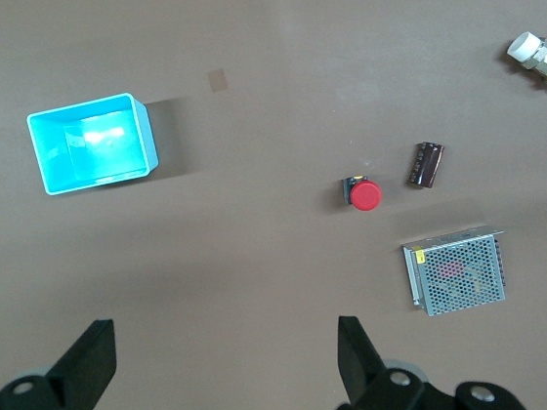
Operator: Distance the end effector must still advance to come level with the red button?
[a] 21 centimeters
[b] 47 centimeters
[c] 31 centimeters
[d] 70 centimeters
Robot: c
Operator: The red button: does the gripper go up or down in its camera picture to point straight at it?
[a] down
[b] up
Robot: b
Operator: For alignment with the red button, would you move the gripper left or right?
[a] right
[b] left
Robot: a
